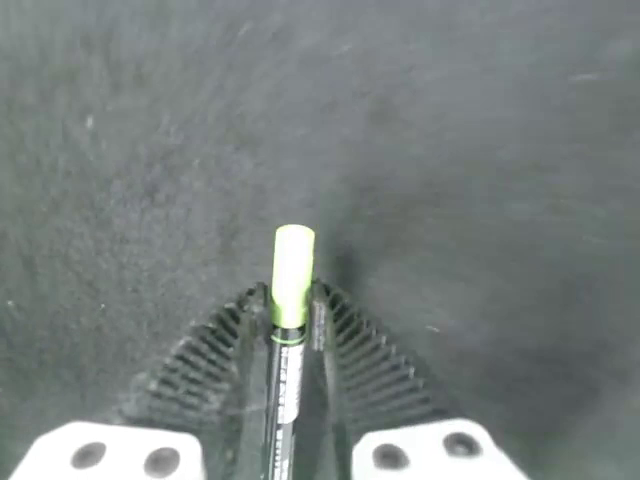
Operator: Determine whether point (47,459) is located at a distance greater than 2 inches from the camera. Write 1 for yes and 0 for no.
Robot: 1
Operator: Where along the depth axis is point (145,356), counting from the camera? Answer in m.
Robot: 0.154 meters.
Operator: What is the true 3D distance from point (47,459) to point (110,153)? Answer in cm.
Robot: 9.1 centimeters.
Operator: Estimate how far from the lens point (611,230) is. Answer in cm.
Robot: 14.9 centimeters.
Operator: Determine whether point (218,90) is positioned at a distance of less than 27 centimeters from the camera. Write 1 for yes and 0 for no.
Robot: 1
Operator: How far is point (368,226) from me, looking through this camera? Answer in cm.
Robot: 14.6 centimeters.
